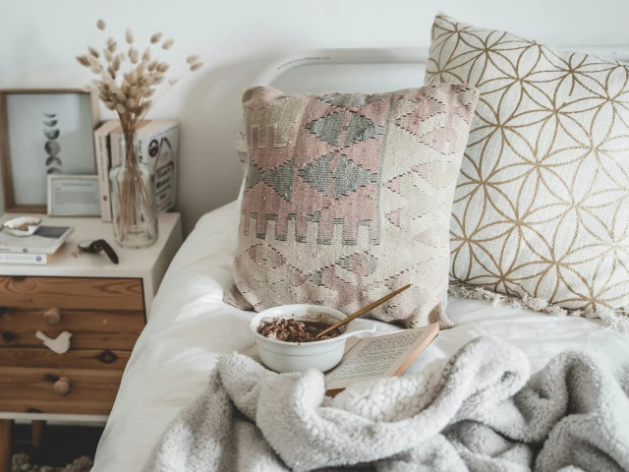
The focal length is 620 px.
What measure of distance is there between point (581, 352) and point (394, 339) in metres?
0.26

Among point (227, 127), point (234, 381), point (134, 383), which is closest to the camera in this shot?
point (234, 381)

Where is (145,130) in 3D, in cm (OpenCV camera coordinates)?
(-40, -25, 148)

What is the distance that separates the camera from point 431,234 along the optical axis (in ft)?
3.28

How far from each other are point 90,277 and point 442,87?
2.71 feet

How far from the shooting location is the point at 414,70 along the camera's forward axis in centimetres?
155

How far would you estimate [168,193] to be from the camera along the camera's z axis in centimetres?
163

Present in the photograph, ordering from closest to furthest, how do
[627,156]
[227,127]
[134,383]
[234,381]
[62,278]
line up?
[234,381]
[134,383]
[627,156]
[62,278]
[227,127]

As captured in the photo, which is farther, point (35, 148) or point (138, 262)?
point (35, 148)

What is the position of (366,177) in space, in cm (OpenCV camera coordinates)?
(8, -9, 98)

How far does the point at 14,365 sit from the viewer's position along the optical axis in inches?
55.5

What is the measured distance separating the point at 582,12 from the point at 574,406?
1.13 metres

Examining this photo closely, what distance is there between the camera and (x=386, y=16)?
1.51 m

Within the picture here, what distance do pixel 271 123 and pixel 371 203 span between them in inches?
8.5

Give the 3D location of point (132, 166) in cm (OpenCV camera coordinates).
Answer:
(-41, -16, 138)

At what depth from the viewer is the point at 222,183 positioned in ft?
5.48

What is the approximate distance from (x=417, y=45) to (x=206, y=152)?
0.60 meters

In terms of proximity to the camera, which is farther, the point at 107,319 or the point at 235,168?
the point at 235,168

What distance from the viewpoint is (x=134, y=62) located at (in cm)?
134

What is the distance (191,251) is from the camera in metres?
1.28

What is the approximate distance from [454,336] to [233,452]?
0.45 metres

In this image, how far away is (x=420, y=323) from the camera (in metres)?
1.01

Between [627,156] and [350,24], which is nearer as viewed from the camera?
[627,156]
